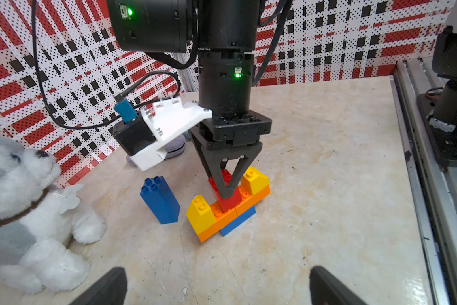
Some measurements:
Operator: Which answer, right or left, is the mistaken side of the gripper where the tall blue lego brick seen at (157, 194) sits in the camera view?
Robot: right
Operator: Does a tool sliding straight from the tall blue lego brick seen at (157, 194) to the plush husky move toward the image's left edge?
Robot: yes
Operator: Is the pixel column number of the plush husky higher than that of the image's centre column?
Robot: no
